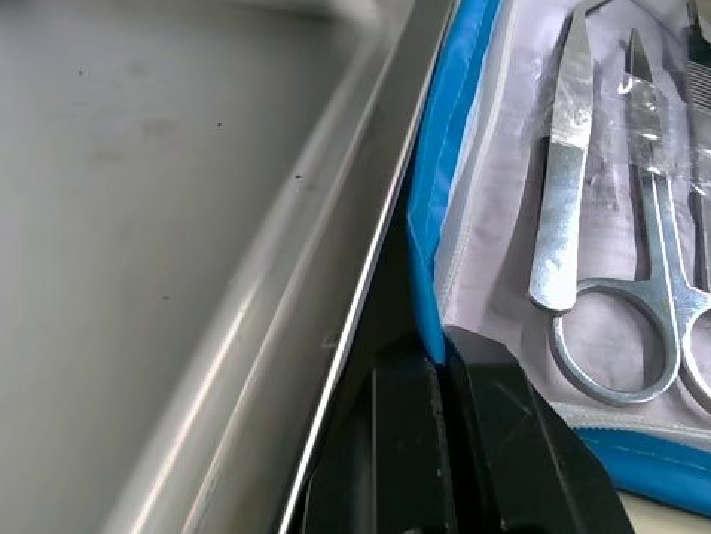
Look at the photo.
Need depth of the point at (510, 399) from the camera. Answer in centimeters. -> 6.9 centimeters
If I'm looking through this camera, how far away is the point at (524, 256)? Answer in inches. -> 4.7 inches
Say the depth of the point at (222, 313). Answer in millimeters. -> 118 millimeters
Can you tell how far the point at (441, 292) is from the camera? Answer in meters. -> 0.104 meters
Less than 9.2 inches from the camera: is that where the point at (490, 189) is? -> yep
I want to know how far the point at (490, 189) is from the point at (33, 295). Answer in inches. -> 3.9 inches
